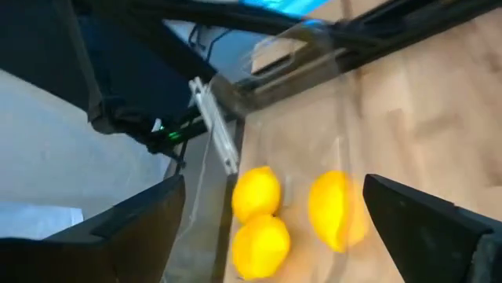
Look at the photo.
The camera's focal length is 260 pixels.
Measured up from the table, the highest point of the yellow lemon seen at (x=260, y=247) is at 6 centimetres.
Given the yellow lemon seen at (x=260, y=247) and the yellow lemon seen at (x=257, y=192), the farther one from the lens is the yellow lemon seen at (x=257, y=192).
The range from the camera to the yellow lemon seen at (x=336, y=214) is 22 centimetres.
